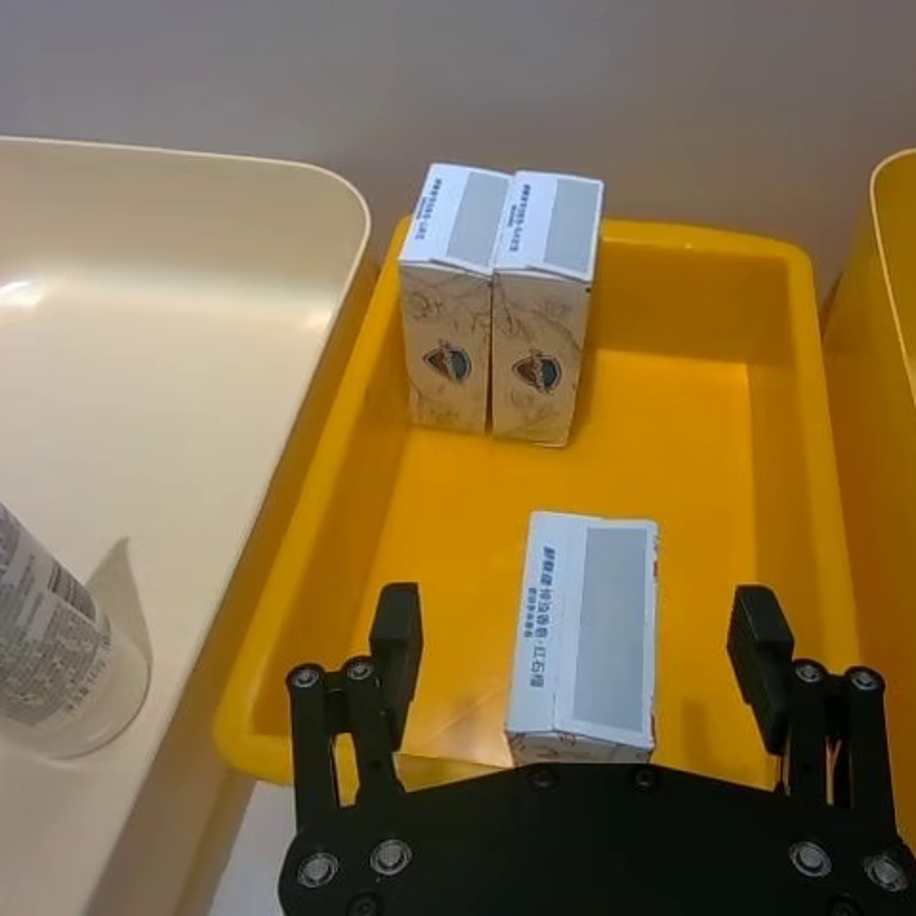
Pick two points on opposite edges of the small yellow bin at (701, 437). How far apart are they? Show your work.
Actual size ≈ 17.9 cm
Opposite edges: (298, 503), (838, 503)
Size in pixels = 838 − 298 = 540 px
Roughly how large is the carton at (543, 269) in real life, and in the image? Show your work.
Actual size ≈ 11.2 cm
Opposite edges: (520, 438), (557, 176)
Size in pixels = √((557 − 520)² + (438 − 176)²) = 265 px
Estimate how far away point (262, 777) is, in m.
0.197
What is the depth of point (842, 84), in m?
0.281
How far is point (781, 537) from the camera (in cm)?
28.3
